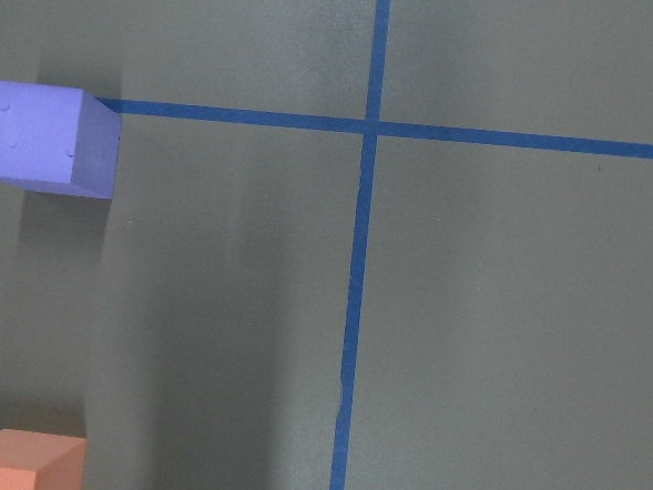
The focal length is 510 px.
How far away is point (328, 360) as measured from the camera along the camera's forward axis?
1.184 ft

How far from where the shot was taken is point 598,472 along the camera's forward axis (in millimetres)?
355

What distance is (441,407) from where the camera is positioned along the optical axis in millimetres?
358

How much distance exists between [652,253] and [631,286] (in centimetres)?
2.8

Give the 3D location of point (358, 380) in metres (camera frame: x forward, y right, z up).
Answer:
(0.360, 0.023, -0.096)

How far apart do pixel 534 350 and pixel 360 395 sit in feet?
0.413

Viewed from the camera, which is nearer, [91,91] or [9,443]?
[9,443]

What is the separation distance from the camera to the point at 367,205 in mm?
369

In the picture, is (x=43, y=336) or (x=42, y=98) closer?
(x=42, y=98)

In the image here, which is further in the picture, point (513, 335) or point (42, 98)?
point (513, 335)

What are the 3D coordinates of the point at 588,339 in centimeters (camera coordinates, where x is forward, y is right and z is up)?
(36.1, 18.3, -6.7)

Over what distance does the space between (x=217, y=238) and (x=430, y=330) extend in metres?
0.165

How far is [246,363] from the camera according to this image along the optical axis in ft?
1.184

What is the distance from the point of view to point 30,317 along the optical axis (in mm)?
364

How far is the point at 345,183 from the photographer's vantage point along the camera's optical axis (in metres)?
0.370

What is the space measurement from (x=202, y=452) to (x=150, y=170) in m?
0.205

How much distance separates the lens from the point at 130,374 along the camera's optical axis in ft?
1.183

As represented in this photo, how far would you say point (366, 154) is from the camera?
0.371 m

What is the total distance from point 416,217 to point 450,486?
188mm

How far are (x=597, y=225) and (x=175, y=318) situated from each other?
30.7 centimetres

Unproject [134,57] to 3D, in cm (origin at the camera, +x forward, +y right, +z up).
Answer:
(37.7, -14.2, 13.9)
